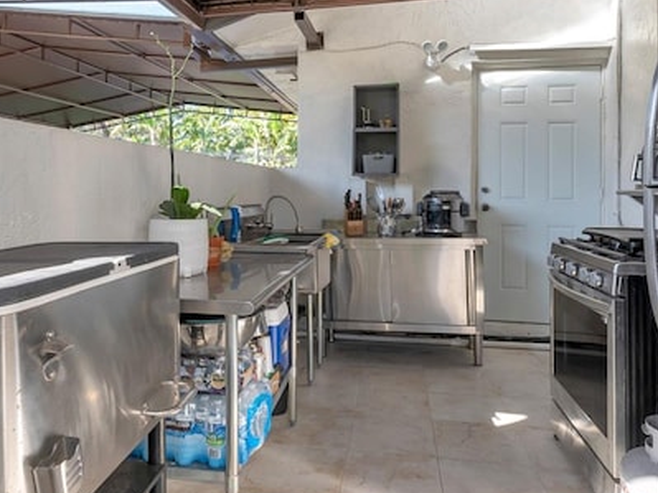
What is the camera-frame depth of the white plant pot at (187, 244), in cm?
213.7
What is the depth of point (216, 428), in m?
1.816
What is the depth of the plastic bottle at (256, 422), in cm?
213.3
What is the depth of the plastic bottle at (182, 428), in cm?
184.0
